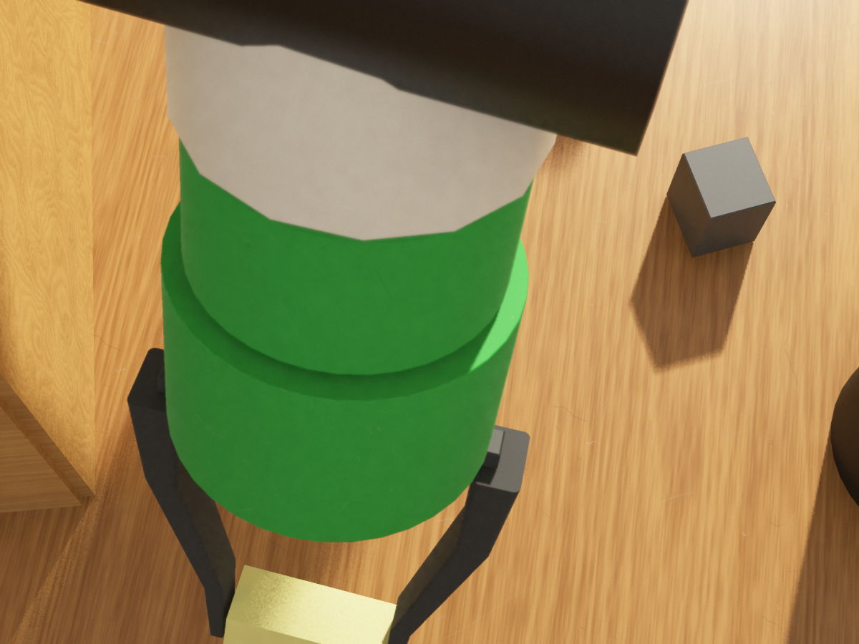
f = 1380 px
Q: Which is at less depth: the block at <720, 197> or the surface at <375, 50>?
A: the surface at <375, 50>
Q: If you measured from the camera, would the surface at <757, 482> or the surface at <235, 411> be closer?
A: the surface at <235, 411>
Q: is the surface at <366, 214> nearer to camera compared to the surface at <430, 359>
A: yes
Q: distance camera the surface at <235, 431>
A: 297 mm
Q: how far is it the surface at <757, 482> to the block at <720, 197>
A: 114 mm
